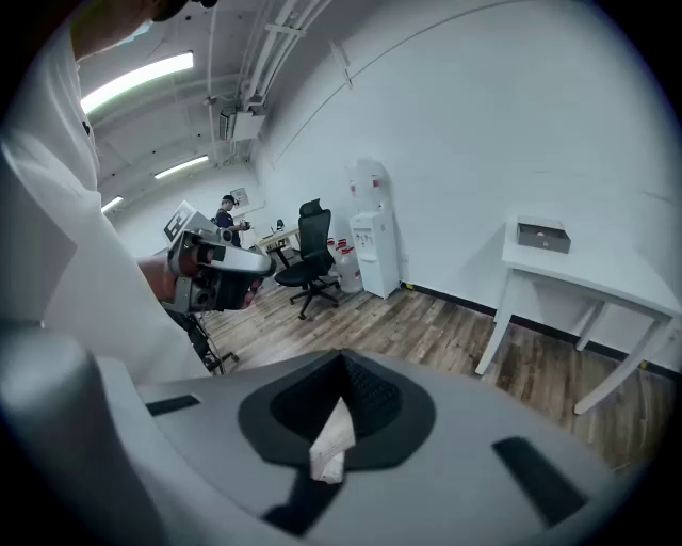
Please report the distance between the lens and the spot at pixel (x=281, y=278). 140 cm
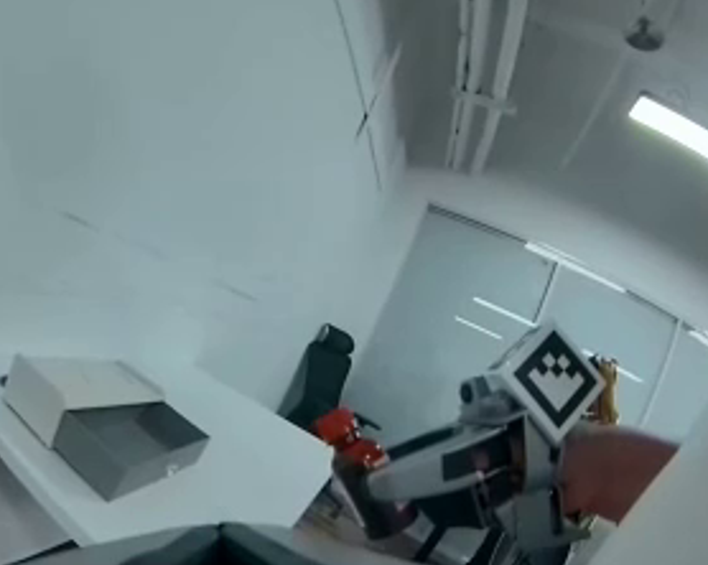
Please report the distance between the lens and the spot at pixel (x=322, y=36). 121 cm
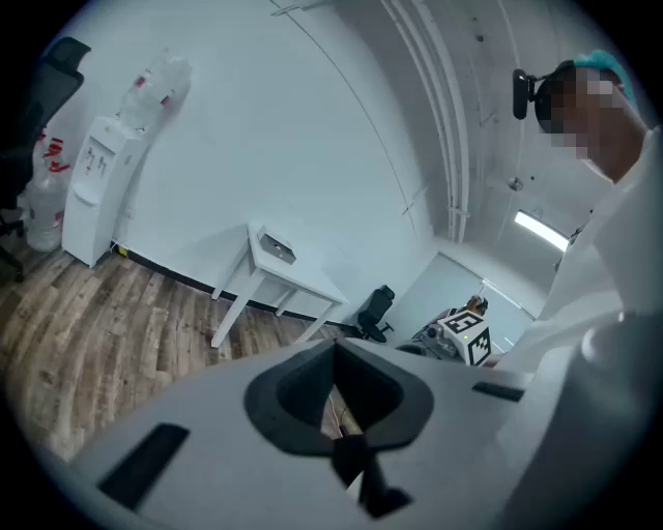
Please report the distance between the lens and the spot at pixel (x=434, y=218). 237 cm
